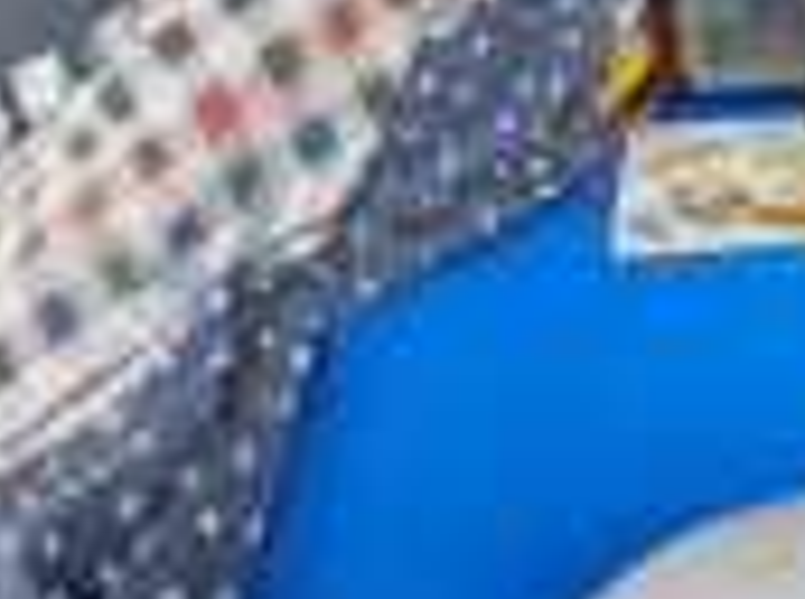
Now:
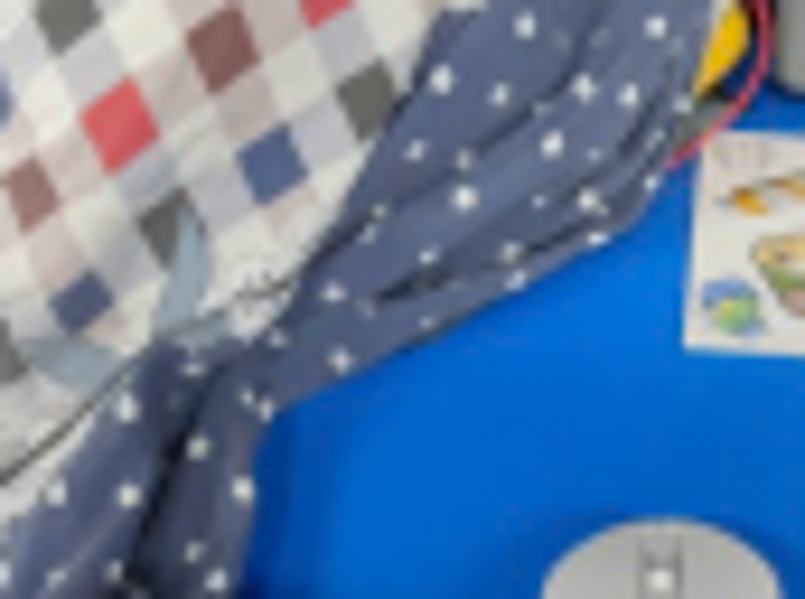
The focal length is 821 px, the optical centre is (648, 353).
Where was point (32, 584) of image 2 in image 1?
[141, 423]
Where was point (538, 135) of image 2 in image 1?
[496, 118]
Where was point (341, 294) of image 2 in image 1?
[365, 235]
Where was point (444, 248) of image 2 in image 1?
[437, 197]
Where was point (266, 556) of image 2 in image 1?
[313, 410]
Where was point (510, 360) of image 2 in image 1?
[488, 277]
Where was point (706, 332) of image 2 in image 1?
[628, 243]
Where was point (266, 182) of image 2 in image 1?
[312, 151]
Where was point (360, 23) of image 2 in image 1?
[369, 47]
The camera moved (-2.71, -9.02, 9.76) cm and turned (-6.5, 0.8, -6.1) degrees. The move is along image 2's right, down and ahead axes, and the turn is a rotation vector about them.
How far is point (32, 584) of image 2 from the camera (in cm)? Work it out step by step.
In image 1: (141, 423)
Lens distortion: too large to triangulate
Depth ≈ 17.4 cm
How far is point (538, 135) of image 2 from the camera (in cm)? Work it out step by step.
In image 1: (496, 118)
Lens distortion: too large to triangulate
Depth ≈ 26.9 cm
